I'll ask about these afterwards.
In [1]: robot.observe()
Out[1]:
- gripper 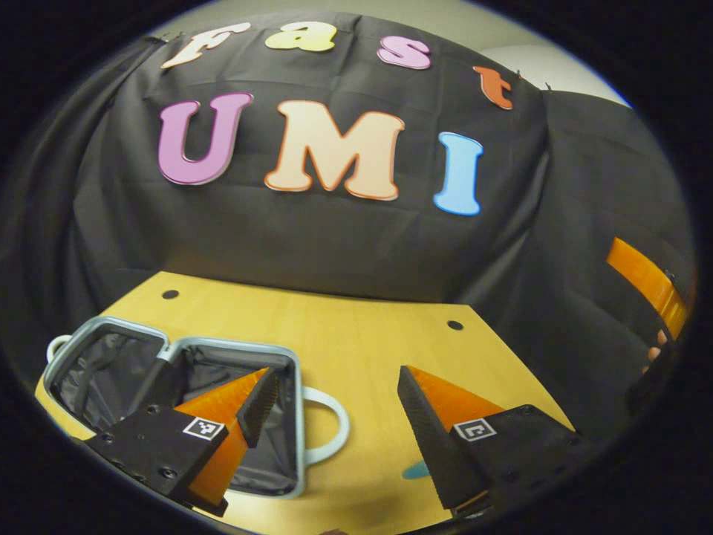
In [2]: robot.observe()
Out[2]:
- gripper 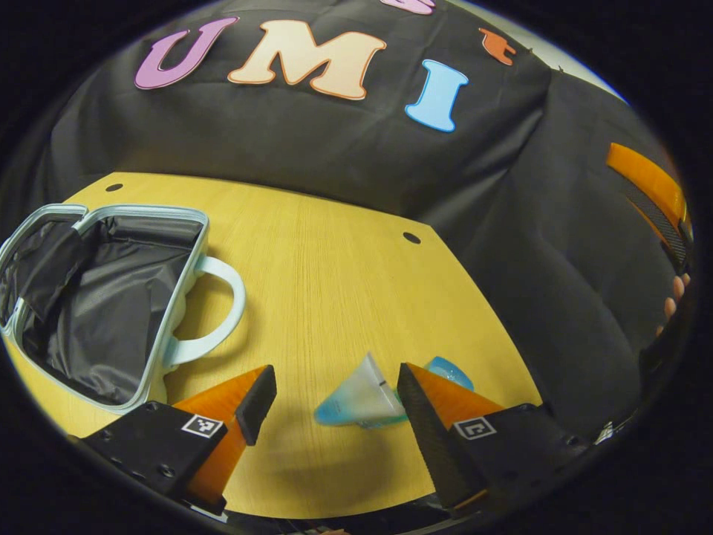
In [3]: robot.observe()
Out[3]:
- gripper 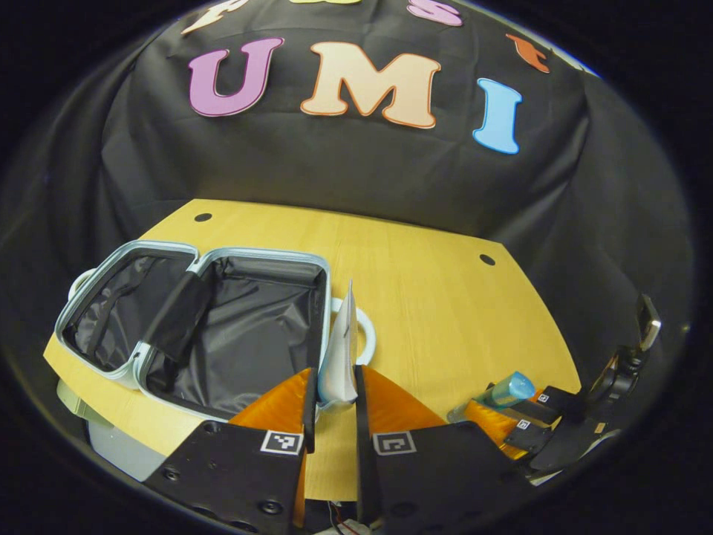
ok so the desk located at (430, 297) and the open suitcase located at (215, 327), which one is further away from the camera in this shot the desk
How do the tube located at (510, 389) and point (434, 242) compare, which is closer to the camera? the tube located at (510, 389)
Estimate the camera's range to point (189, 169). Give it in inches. about 21.5 inches
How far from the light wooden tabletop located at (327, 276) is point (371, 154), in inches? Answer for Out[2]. about 16.2 inches
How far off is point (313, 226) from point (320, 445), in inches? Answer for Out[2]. about 17.4 inches
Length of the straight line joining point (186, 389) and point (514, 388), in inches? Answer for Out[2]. about 18.5 inches
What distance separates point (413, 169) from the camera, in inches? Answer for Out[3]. about 22.8 inches
